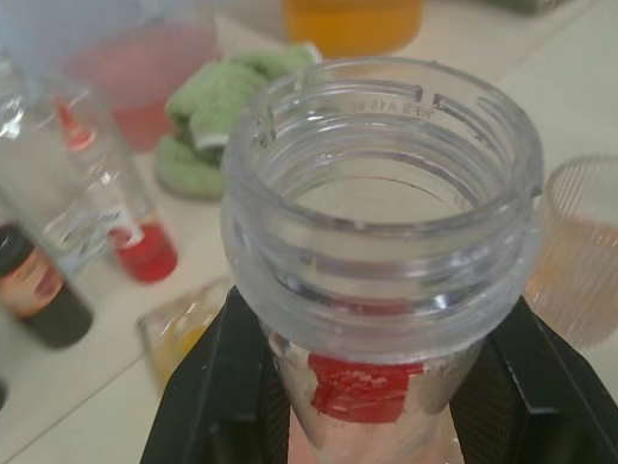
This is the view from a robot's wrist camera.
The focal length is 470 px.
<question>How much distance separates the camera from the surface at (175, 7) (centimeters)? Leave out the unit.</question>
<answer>38.6</answer>
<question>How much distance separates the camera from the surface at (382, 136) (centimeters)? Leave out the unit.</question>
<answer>7.1</answer>
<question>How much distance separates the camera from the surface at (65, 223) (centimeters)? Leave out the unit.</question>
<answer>29.5</answer>
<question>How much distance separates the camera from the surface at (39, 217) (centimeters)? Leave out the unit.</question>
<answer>29.0</answer>
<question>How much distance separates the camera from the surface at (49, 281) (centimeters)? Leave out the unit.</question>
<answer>27.9</answer>
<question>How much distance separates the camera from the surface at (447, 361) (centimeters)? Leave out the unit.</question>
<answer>6.0</answer>
